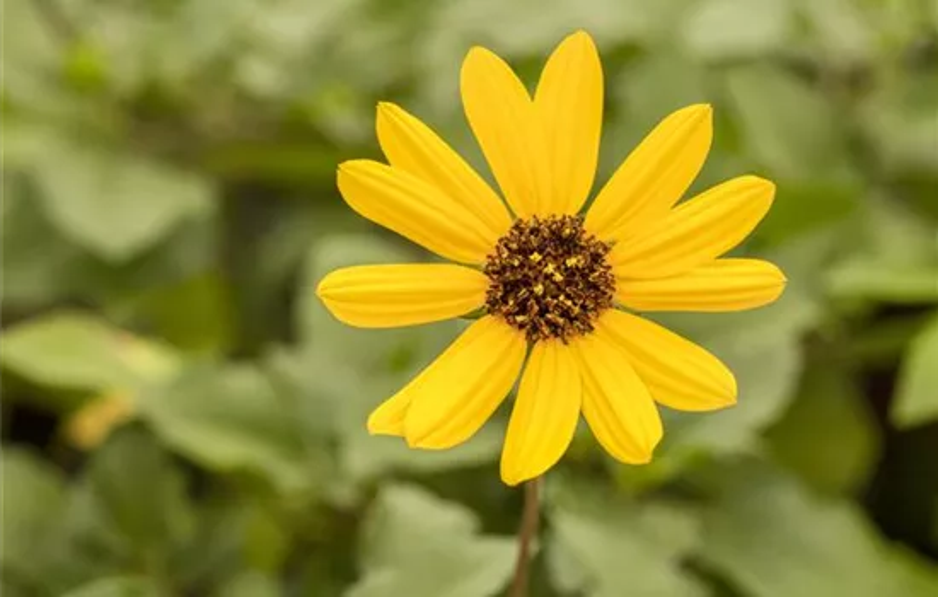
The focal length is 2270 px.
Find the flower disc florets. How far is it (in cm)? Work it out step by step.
Position in the image: (550, 278)
Edge pixels: (486, 265), (614, 290)
Size in pixels = √((614 - 486)² + (290 - 265)²) = 130 px
True size ≈ 1.9 cm
Depth = focal length · true size / size in pixels = 2270 · 1.9 / 130 = 33.2 cm
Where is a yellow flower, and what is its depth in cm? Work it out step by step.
Position in the image: (550, 266)
Edge pixels: (341, 168), (734, 379)
Size in pixels = √((734 - 341)² + (379 - 168)²) = 446 px
True size ≈ 6.4 cm
Depth = focal length · true size / size in pixels = 2270 · 6.4 / 446 = 32.6 cm
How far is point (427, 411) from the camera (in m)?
0.315
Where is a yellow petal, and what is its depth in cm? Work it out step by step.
Position in the image: (570, 120)
Edge pixels: (567, 212), (575, 33)
Size in pixels = √((575 - 567)² + (212 - 33)²) = 179 px
True size ≈ 2.6 cm
Depth = focal length · true size / size in pixels = 2270 · 2.6 / 179 = 33.0 cm
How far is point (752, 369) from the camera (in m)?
0.439
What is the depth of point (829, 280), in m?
0.475
